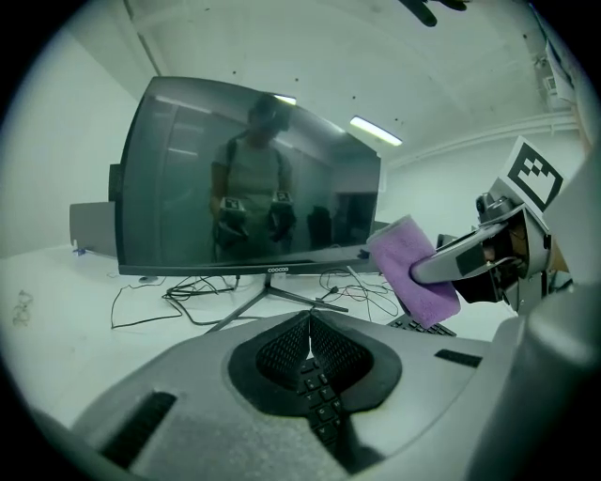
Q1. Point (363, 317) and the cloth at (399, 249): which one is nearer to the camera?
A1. Pretty sure it's the cloth at (399, 249).

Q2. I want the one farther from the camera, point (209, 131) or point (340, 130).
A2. Point (340, 130) is the farther one.

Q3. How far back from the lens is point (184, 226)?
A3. It's about 18.9cm away.

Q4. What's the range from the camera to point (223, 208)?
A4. I'd estimate 21.6cm.

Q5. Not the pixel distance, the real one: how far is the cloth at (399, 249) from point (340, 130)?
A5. Around 33.5cm, point to point.

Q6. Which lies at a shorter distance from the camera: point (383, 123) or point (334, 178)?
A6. Looks like point (334, 178).

